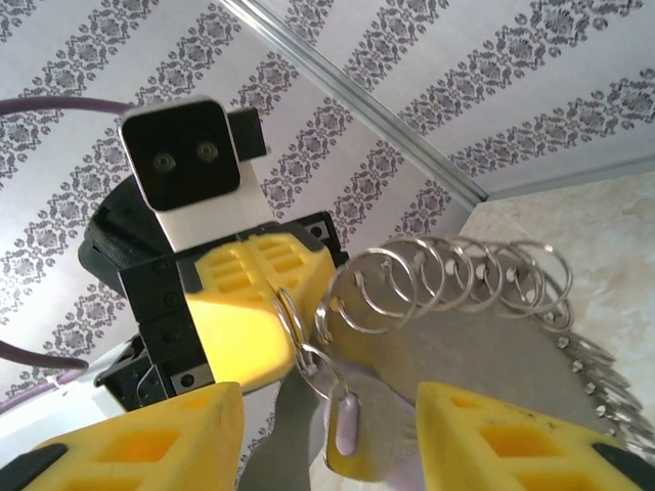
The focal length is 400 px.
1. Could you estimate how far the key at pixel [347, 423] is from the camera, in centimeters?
Approximately 10.9 cm.
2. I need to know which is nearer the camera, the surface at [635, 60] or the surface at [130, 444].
The surface at [130, 444], by the look of it.
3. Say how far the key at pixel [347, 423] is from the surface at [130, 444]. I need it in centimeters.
~5.7 cm
